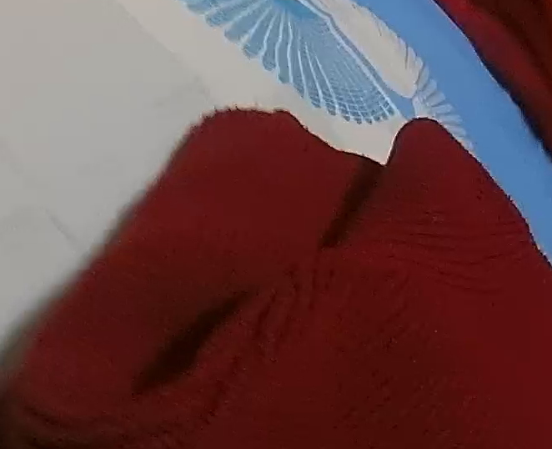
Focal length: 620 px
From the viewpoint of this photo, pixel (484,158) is 66.2cm away.
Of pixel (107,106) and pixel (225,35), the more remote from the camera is pixel (225,35).
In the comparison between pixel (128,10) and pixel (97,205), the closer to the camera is pixel (97,205).
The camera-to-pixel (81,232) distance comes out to 25.2cm.
